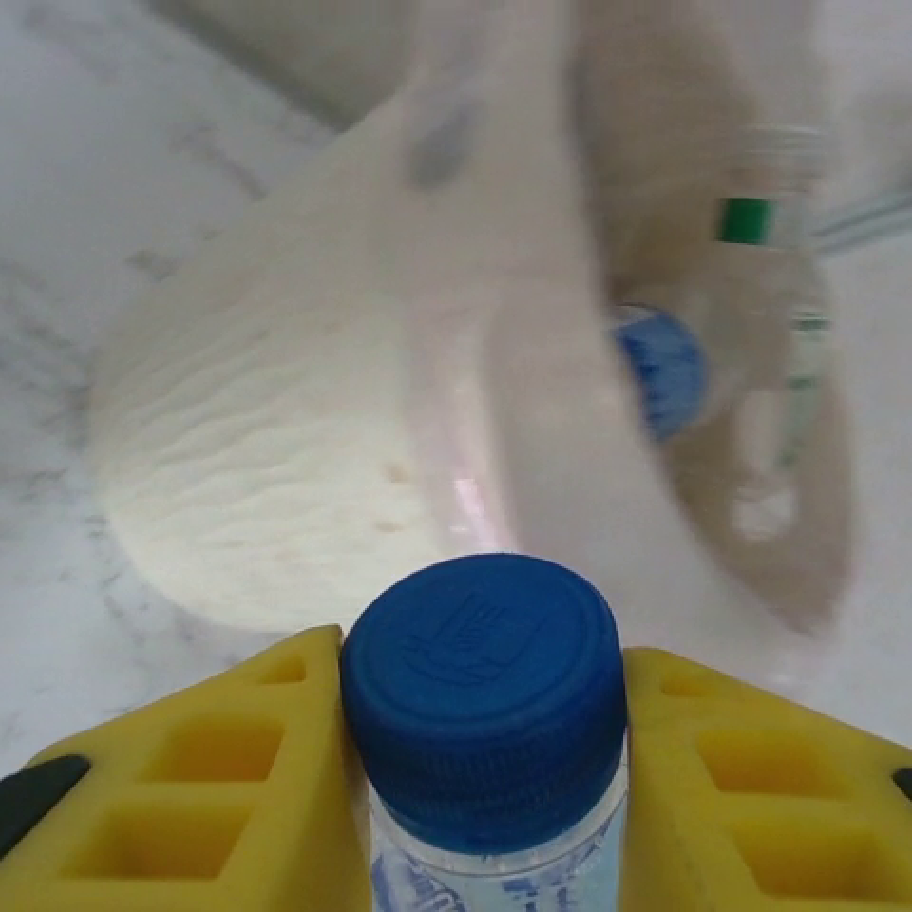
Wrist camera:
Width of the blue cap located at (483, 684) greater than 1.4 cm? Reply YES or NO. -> YES
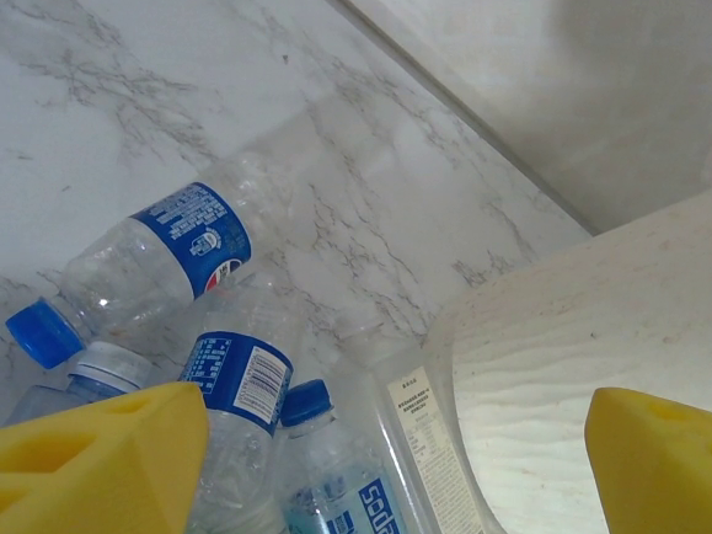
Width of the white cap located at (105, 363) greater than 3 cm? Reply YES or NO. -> NO
